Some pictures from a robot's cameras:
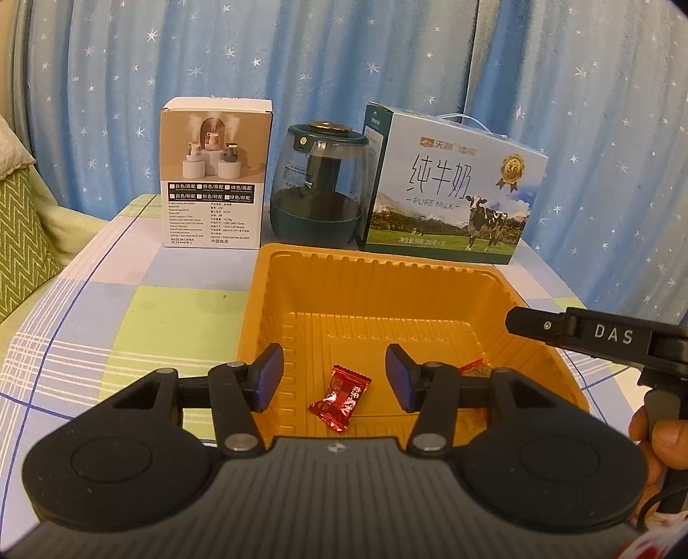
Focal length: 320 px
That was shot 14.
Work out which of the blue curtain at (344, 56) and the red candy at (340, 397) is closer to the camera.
the red candy

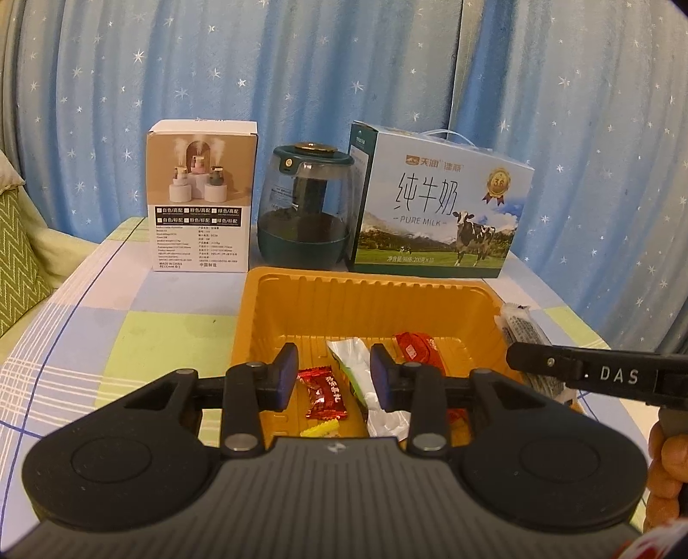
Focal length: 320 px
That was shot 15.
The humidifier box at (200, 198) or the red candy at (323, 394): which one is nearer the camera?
the red candy

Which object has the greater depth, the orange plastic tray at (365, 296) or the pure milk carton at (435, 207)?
the pure milk carton

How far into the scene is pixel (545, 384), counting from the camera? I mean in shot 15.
approx. 156 millimetres

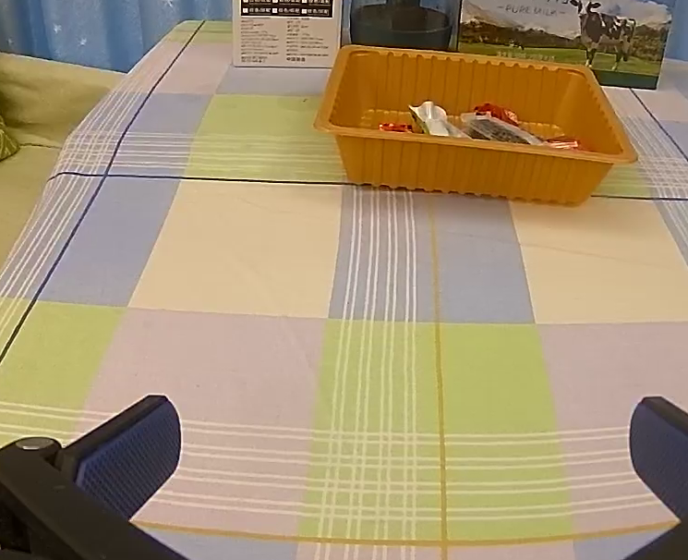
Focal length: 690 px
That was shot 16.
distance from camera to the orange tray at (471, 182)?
approx. 583 millimetres

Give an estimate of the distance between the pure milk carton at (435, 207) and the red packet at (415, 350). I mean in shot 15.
approx. 210 millimetres

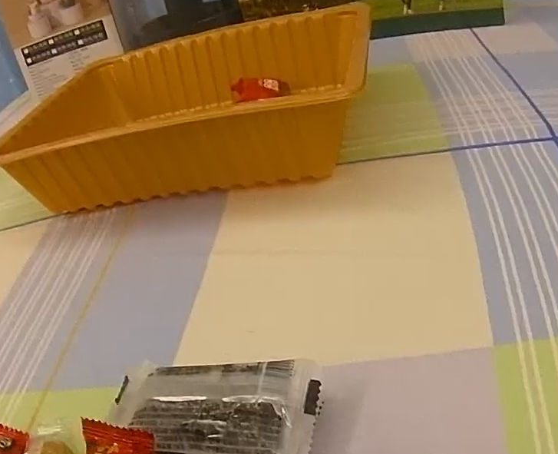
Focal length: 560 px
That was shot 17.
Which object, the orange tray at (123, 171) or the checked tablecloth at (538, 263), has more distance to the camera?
the orange tray

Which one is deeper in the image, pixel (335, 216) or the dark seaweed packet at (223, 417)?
pixel (335, 216)

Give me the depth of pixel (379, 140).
approx. 392 millimetres

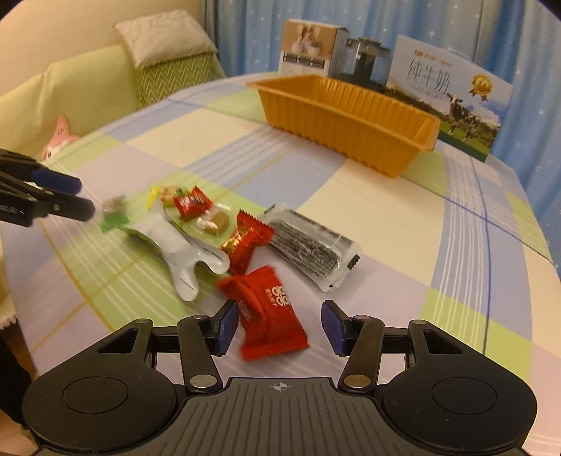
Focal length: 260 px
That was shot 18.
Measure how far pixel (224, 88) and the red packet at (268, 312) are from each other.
approx. 568 millimetres

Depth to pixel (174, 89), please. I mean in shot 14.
approx. 610 millimetres

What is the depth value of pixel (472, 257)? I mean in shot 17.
approx. 273 millimetres

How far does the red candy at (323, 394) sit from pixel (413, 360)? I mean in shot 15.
approx. 102 millimetres

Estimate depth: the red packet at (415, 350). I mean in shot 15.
approx. 303 millimetres

